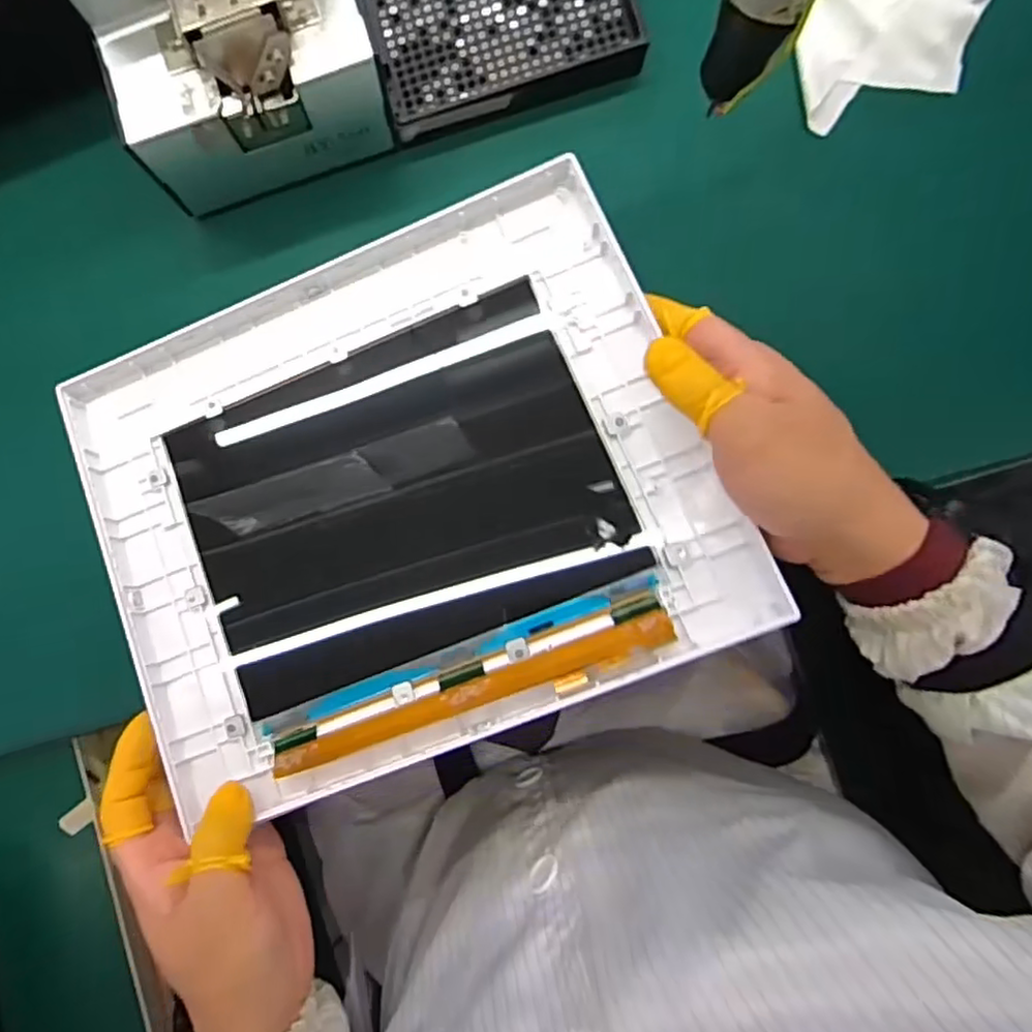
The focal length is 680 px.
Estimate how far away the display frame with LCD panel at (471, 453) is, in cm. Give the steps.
Endpoints: (144, 709), (710, 451)
Actual size ≈ 31.5 cm
Size in pixels = √((710 − 144)² + (709 − 451)²) = 622 px
Depth = focal length × actual size ÷ size in pixels = 680 × 31.5 ÷ 622 = 34.4 cm
